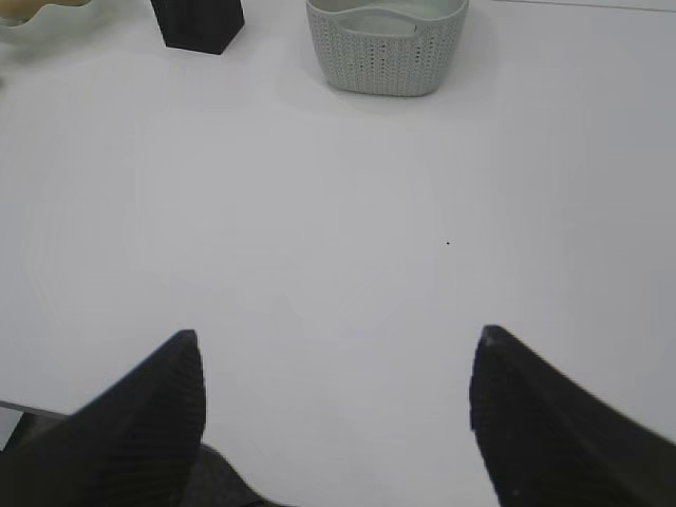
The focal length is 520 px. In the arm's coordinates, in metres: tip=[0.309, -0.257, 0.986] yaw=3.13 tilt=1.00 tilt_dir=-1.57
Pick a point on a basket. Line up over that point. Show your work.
Basket: at (387, 42)
Going straight down, the gripper lands at: (337, 480)
Gap right in the picture: about 0.051 m
Gap up in the picture: about 0.354 m
Picture right, in the arm's axes = (cos(yaw), sin(yaw)) = (cos(3.13), sin(3.13)) = (-1.000, 0.012)
Picture up, in the arm's axes = (-sin(yaw), cos(yaw)) = (-0.012, -1.000)
Move = gap right * picture right + gap up * picture up = 0.051 * (-1.000, 0.012) + 0.354 * (-0.012, -1.000) = (-0.055, -0.353) m
Goal = tip + move = (0.309, -0.257) + (-0.055, -0.353) = (0.254, -0.610) m
Distance to move = sqrt((-0.055)^2 + (-0.353)^2) = 0.357 m
Lined up before moving (within 0.02 m)? 0.357 >= 0.02, so no
